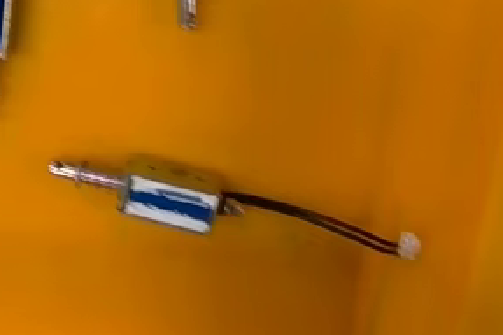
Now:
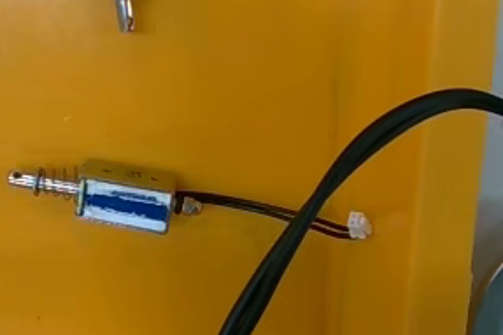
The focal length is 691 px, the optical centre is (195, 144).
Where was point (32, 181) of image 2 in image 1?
[74, 173]
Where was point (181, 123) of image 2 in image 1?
[229, 123]
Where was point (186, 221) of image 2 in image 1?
[227, 223]
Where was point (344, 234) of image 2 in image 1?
[392, 250]
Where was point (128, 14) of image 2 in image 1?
[189, 11]
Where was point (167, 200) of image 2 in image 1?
[212, 202]
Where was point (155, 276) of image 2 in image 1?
[188, 272]
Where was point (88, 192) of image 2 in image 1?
[133, 188]
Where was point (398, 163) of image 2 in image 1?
[463, 191]
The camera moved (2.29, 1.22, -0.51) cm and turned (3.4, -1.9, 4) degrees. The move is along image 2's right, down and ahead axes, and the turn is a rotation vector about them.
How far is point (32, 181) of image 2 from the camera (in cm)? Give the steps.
Same point in image 1: (74, 173)
Lens distortion: small
Corrected for the turn = (74, 173) rotated by (-3.4, 1.9, -4) degrees = (101, 222)
Disparity in x = 101 − 32 = 69 px
Pixels from centre = 101 − 195 = -94 px
Depth = (focal length × move right − pixels from centre × move ahead) ÷ disparity = (691 × 2.29 − (-94) × (-0.51)) ÷ 69 = (1582.39 − 47.94) ÷ 69 = 1534.45 ÷ 69 = 22.2 cm
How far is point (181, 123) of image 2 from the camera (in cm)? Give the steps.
Same point in image 1: (229, 123)
Lens distortion: small
Corrected for the turn = (229, 123) rotated by (-3.4, 1.9, -4) degrees = (252, 161)
Disparity in x = 252 − 181 = 71 px
Pixels from centre = 252 − 195 = 57 px
Depth = (focal length × move right − pixels from centre × move ahead) ÷ disparity = (691 × 2.29 − 57 × (-0.51)) ÷ 71 = (1582.39 − (-29.07)) ÷ 71 = 1611.46 ÷ 71 = 22.7 cm
